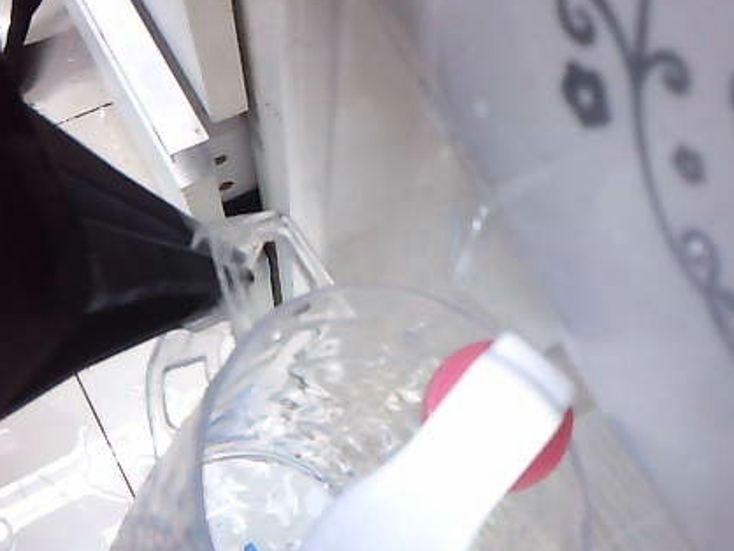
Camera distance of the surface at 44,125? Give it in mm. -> 149 mm.
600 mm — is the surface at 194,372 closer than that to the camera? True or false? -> True.
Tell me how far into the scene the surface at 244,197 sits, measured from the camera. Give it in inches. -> 20.7 in.
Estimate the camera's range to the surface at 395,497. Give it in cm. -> 10.3 cm.
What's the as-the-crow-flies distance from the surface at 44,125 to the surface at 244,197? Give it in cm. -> 37.8 cm.
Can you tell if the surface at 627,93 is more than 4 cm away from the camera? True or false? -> True.
